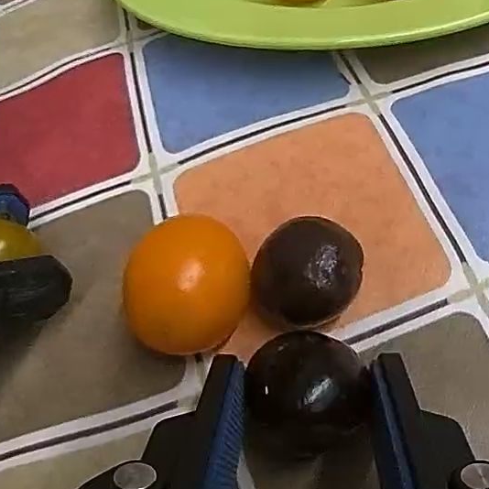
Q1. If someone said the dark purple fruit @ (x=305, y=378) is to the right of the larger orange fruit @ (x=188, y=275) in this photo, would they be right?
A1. Yes.

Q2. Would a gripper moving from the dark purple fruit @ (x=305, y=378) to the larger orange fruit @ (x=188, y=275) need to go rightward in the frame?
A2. No.

